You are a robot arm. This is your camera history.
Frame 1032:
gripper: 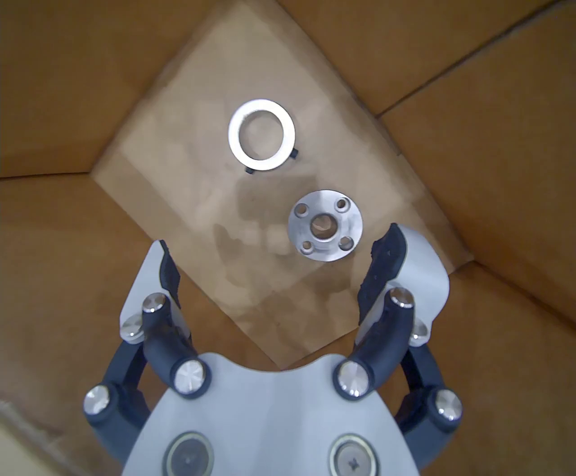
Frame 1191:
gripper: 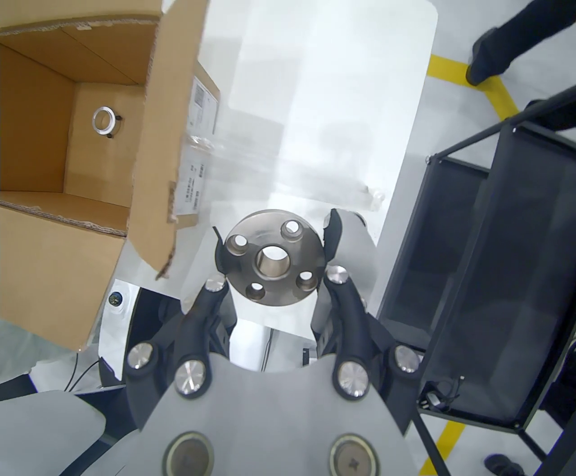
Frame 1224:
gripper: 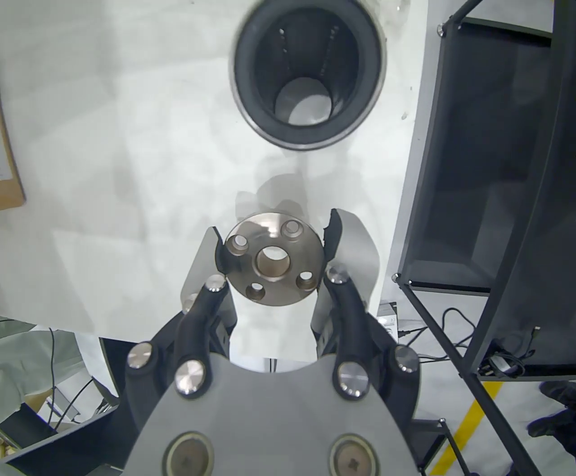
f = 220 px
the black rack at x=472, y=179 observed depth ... 24.6 in.
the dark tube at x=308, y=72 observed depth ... 4.5 in.
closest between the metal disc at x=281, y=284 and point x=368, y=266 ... Point x=368, y=266.
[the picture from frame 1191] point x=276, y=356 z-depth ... 40.3 in.
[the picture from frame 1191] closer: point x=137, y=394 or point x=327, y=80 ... Point x=137, y=394.
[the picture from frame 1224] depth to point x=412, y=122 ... 4.9 in.
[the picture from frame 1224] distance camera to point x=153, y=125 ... 5.6 in.
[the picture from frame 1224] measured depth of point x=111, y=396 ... 24.6 in.
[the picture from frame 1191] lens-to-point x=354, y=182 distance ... 13.7 in.
